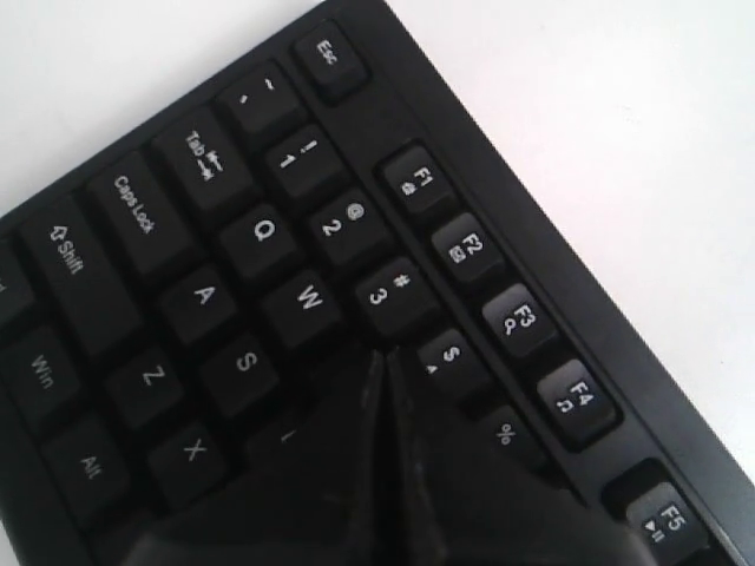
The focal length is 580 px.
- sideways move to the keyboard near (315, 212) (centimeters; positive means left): 1.5
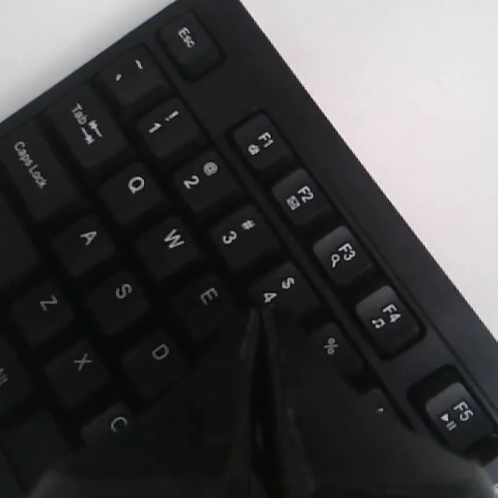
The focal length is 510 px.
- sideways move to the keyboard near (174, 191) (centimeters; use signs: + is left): 2.3
